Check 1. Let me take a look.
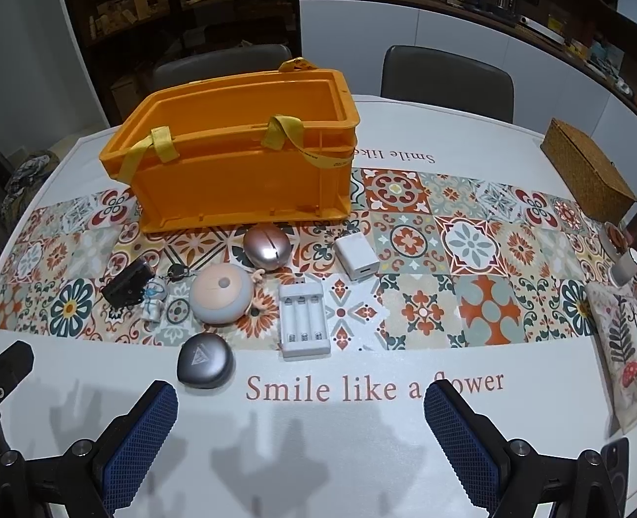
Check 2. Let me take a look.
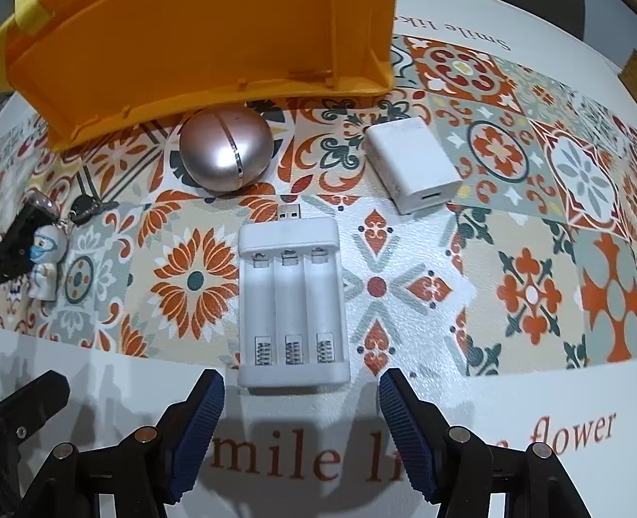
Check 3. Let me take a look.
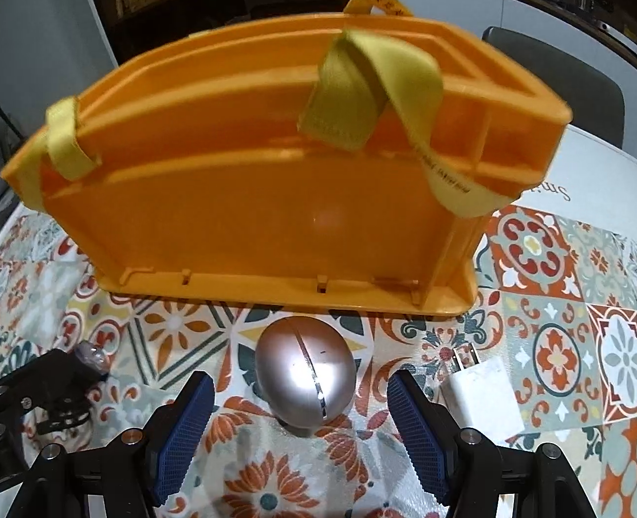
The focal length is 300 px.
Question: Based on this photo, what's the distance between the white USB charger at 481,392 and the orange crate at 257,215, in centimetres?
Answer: Around 14.5 centimetres, point to point.

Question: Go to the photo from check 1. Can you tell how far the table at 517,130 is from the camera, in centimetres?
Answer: That's 62.6 centimetres.

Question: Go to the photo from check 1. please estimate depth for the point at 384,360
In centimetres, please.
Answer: It's about 28.7 centimetres away.

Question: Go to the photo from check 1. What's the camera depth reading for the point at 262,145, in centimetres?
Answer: Roughly 28.5 centimetres from the viewpoint.

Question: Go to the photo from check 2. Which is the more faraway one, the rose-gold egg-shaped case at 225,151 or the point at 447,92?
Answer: The point at 447,92, it's more distant.

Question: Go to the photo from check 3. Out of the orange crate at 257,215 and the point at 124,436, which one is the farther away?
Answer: That would be the orange crate at 257,215.

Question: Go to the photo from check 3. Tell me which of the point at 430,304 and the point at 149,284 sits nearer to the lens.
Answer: I'd say the point at 430,304.

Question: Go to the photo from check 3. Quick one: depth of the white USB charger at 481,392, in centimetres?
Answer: Roughly 13.2 centimetres from the viewpoint.

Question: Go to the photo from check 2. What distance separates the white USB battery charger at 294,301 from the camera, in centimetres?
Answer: Roughly 13.5 centimetres from the viewpoint.

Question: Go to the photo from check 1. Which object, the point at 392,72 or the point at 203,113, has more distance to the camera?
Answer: The point at 392,72 is the more distant one.

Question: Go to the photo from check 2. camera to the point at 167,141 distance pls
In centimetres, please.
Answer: The depth is 18.6 centimetres.

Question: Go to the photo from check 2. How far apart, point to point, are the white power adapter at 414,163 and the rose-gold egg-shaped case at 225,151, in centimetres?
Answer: I'd say 9.4 centimetres.

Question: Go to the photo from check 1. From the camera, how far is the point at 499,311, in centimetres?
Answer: 32.0 centimetres from the camera.

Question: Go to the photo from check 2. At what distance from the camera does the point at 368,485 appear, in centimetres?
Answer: That's 11.1 centimetres.

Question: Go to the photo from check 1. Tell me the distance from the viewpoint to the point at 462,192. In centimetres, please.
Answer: Looks like 44.5 centimetres.

